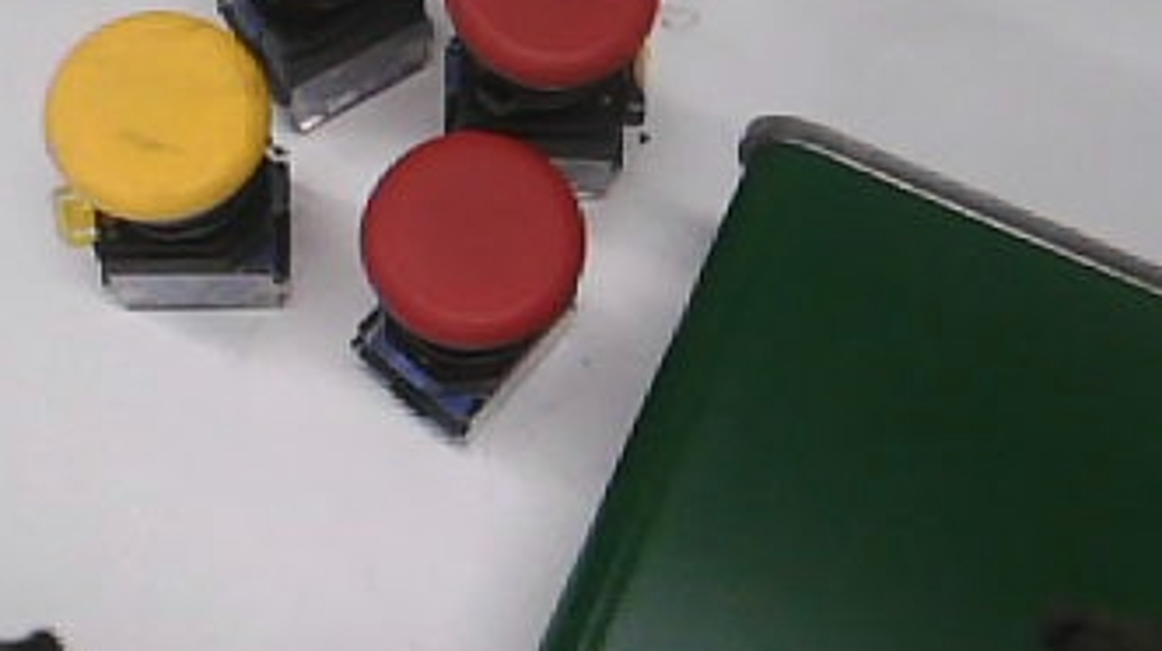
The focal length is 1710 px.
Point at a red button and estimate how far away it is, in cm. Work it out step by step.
Location: (474, 239)
Endpoints: (362, 241), (582, 241)
Size in pixels = 582 - 362 = 220 px
Real size: about 3.7 cm
Depth = focal length * real size / size in pixels = 1710 * 3.7 / 220 = 28.8 cm
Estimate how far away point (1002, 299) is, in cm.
29.6
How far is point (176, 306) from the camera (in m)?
0.35
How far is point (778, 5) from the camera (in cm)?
38.3
